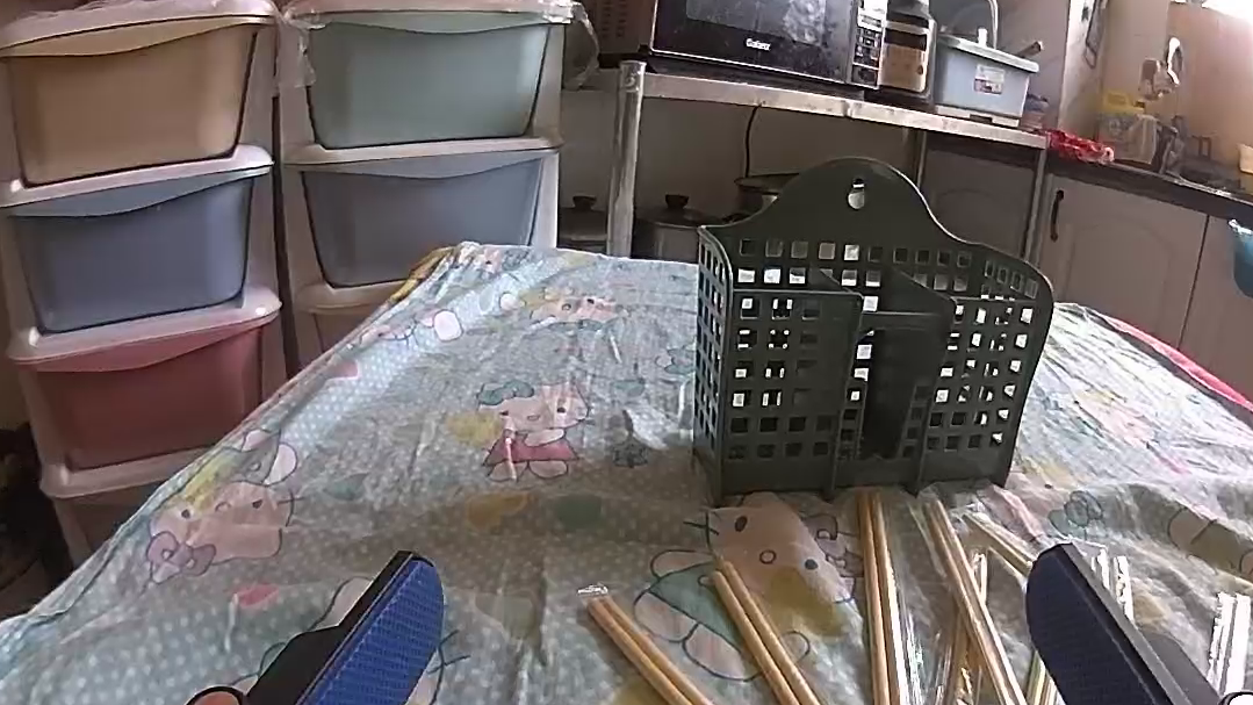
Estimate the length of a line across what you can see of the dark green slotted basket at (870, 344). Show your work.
Physical size ≈ 17.4 cm
Edge pixels: (873, 162), (873, 483)
Size in pixels = 483 − 162 = 321 px
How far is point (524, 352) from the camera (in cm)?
50.4
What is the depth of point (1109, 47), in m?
1.799
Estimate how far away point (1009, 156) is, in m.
1.621
